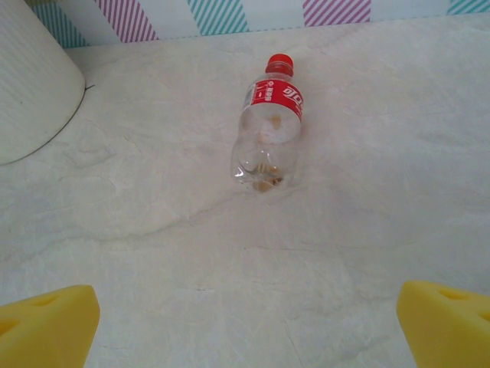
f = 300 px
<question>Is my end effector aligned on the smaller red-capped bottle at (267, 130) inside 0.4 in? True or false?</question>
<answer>false</answer>
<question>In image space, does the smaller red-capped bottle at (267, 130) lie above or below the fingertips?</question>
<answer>above</answer>
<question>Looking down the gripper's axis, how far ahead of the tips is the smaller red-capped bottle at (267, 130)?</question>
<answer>7.6 in</answer>
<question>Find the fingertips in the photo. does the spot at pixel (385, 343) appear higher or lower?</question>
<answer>lower</answer>
